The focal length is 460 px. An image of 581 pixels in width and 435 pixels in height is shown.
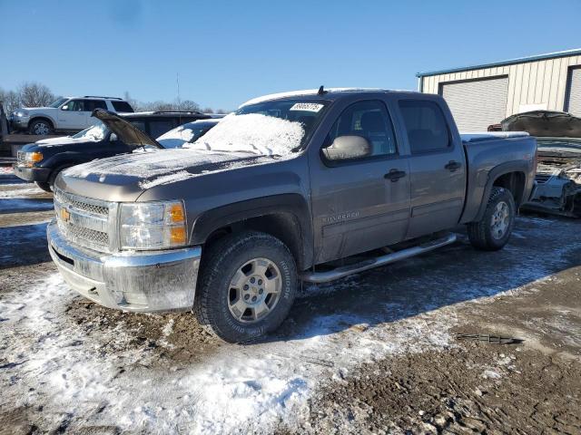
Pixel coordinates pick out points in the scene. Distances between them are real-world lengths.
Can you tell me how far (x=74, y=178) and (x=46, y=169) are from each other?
6385mm

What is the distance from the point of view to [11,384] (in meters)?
2.89

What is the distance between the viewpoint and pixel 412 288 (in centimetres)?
455

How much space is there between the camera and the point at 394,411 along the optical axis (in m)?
2.63

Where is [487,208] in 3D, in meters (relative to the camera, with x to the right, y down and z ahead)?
(2.38, -0.10, 5.51)

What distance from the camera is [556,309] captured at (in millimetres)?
4094

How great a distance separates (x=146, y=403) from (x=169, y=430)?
1.02 feet

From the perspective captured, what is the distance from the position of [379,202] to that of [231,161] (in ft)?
4.67

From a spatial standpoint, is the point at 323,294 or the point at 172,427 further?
the point at 323,294

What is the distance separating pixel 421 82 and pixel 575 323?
19981 millimetres

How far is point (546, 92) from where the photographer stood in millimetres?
16609

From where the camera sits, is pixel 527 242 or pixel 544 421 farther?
pixel 527 242

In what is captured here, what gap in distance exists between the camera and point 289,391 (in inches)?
110

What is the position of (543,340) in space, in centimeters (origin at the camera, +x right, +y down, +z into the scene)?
(194, 95, 350)

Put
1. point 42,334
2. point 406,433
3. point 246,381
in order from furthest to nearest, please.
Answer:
point 42,334 > point 246,381 > point 406,433

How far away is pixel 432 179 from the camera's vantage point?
180 inches

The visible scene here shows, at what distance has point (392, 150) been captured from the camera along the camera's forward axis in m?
4.28

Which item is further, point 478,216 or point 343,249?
point 478,216

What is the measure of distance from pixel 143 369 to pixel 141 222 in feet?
3.30

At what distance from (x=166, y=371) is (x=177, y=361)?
141mm

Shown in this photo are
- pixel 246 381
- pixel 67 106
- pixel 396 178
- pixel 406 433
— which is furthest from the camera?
pixel 67 106

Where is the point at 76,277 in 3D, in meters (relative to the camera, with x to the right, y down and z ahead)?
(-1.53, 0.43, 3.26)

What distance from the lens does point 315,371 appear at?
304cm
